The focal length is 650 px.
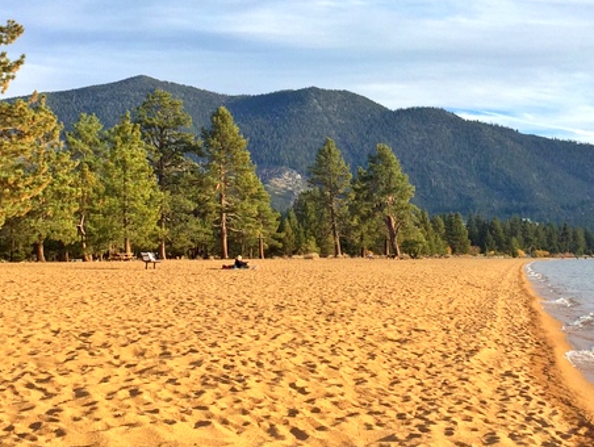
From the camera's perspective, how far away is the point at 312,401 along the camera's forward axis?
8.82m

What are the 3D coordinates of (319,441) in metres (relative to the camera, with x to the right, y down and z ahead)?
(0.26, 2.42, 7.39)

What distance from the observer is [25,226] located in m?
48.8

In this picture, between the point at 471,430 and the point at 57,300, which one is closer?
the point at 471,430

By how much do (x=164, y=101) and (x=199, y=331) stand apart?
152 ft

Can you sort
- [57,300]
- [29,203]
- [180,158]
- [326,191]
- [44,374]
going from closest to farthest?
[44,374], [57,300], [29,203], [180,158], [326,191]

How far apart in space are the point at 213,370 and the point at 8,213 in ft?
86.7

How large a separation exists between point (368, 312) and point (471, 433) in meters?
9.59

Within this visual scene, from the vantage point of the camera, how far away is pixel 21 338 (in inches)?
443

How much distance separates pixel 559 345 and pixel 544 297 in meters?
19.1

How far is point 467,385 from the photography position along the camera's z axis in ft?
34.7

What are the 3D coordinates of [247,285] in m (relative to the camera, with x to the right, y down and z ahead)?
(-1.82, 2.31, 24.33)

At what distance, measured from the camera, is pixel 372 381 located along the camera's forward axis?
10.2 m

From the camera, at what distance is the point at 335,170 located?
246 feet

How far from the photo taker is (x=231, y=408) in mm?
8105

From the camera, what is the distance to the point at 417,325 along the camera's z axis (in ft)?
53.2

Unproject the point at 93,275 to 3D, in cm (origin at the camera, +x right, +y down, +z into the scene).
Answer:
(-882, 224, 2865)

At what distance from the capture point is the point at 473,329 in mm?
17031

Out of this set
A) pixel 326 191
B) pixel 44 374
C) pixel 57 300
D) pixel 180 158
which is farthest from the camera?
pixel 326 191

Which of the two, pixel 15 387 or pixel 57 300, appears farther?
pixel 57 300

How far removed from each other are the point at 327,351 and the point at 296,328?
7.57 ft

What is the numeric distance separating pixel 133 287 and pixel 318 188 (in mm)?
57633
